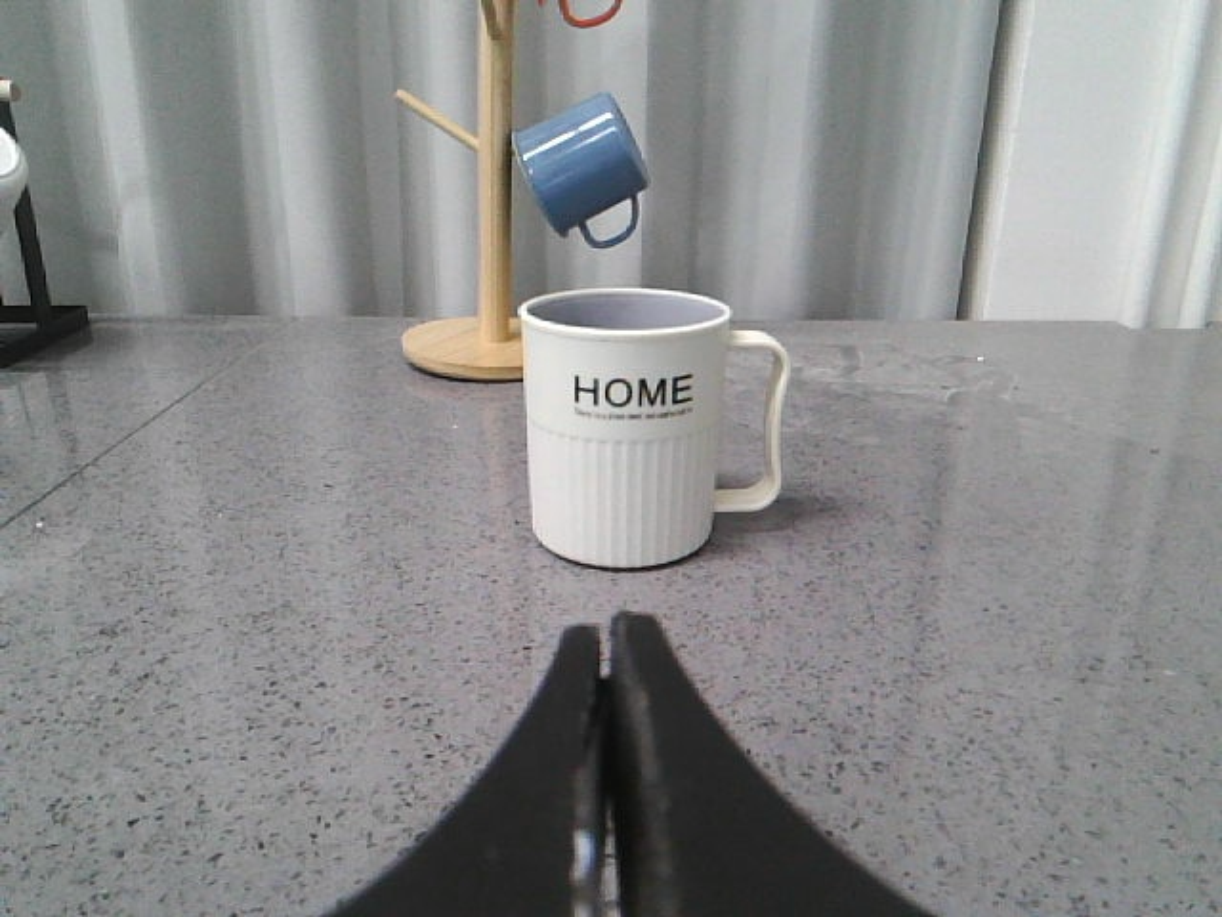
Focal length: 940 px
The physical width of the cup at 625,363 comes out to 10.4 cm.
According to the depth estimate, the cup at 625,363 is 33.1 cm from the camera.
